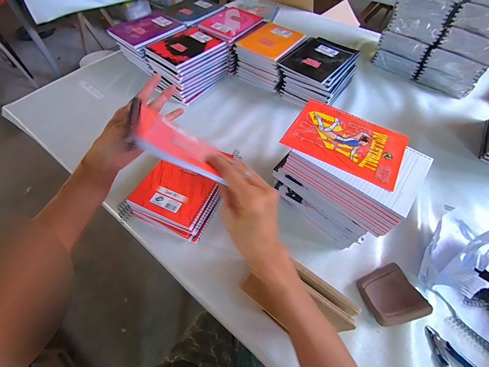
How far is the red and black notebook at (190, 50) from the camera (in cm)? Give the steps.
Edge pixels: (145, 49), (226, 44)
True size ≈ 24.9 cm
Apparent size = √((226 - 145)² + (49 - 44)²) = 81 px
Focal length ≈ 220 px
Depth = focal length × true size / apparent size = 220 × 24.9 / 81 = 67.6 cm
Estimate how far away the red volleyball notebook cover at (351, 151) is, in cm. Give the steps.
Edge pixels: (294, 119), (400, 165)
True size ≈ 21.0 cm
Apparent size = √((400 - 294)² + (165 - 119)²) = 116 px
Depth = focal length × true size / apparent size = 220 × 21.0 / 116 = 39.8 cm
